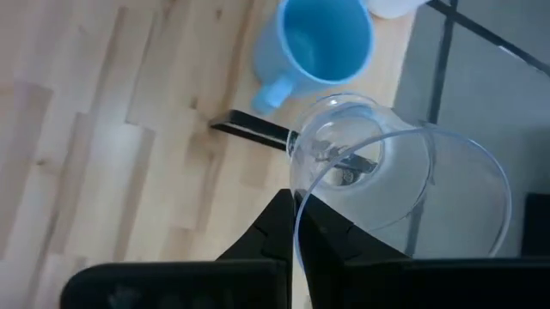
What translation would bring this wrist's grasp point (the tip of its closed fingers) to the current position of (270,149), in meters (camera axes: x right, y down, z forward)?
(-0.016, -0.023, 0.346)

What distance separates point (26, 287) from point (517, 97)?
2672 millimetres

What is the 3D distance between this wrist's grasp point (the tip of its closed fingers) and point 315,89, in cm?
14.7

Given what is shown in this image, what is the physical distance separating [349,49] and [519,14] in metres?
2.62

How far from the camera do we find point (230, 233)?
0.43 m

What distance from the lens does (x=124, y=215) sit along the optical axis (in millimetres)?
381

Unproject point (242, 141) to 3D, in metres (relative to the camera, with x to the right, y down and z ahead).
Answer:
(-0.048, -0.018, 0.439)

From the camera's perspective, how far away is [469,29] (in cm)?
181.8

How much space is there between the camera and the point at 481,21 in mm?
1874

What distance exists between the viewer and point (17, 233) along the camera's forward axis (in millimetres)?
340

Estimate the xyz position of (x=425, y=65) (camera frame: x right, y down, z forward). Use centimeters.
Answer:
(91.1, -52.1, 165.7)

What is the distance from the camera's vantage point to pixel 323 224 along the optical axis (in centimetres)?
7.6

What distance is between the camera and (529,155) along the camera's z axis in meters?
1.99

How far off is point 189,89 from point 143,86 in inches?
2.42

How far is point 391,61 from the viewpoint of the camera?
1.164ft

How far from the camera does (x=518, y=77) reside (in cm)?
198.1

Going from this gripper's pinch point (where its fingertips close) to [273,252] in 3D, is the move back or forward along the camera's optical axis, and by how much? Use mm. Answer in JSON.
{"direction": "back", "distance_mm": 49}

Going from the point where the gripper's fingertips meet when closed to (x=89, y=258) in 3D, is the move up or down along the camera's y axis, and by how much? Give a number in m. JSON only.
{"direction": "down", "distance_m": 0.122}

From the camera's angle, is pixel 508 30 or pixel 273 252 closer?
pixel 273 252

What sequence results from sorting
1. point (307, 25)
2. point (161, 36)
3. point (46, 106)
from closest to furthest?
point (307, 25) < point (46, 106) < point (161, 36)

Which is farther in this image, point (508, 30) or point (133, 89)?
point (508, 30)

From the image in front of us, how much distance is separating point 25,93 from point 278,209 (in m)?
0.41

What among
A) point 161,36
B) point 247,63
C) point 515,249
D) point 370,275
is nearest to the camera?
point 370,275

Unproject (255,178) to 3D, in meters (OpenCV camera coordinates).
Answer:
(-0.028, 0.040, 0.446)

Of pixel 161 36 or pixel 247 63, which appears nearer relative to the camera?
pixel 161 36

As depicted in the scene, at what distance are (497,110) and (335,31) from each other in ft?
7.18

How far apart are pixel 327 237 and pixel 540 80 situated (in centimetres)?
287.5
